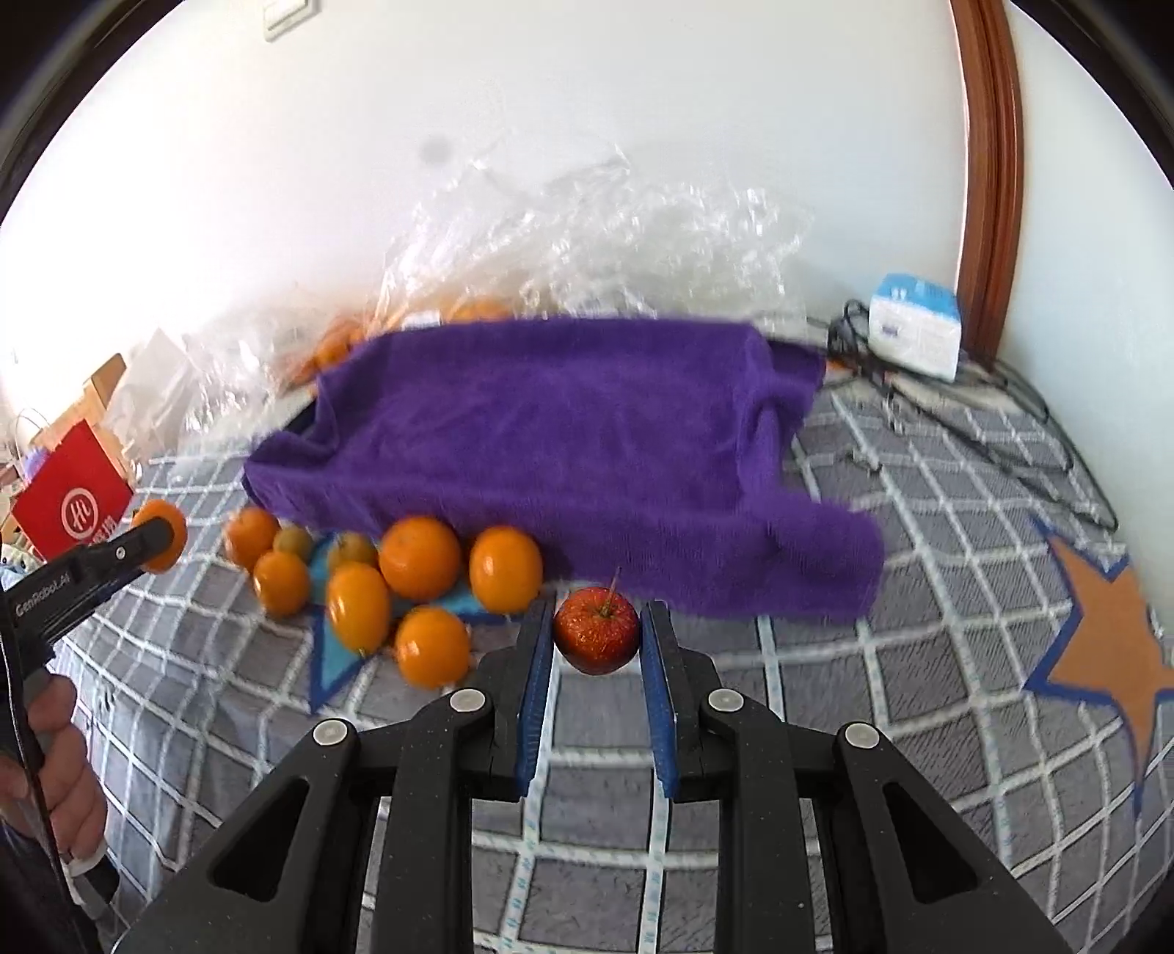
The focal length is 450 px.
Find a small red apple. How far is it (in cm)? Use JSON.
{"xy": [596, 624], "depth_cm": 11.1}
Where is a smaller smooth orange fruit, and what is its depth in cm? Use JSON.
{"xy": [279, 574], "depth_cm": 18.7}
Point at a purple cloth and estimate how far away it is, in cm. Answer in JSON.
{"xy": [629, 442], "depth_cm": 26.0}
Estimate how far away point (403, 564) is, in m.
0.186
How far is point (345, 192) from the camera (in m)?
0.386
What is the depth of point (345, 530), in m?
0.231
